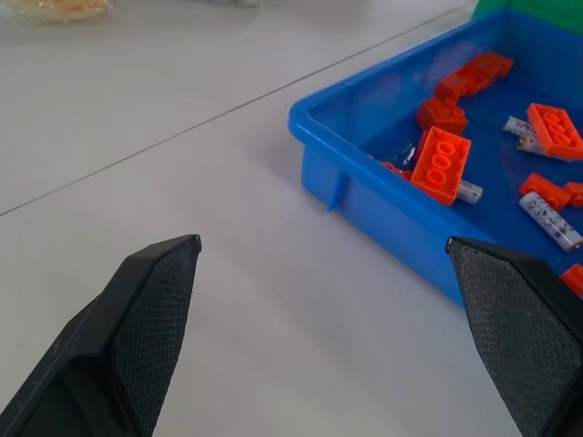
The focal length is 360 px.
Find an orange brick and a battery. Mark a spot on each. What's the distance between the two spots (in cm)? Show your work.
Orange brick: pixel (440, 166), depth ≈ 25.2 cm
Battery: pixel (533, 204), depth ≈ 25.2 cm
Difference across the image ≈ 7.1 cm
Depth difference = 25.2 - 25.2 = 0.0 cm
Total distance = sqrt(difference across the image^2 + depth difference^2) = sqrt(7.1^2 + 0.0^2) = 7.1 cm
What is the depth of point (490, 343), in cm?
8.0
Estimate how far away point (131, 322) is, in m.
0.063
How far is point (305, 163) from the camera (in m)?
0.229
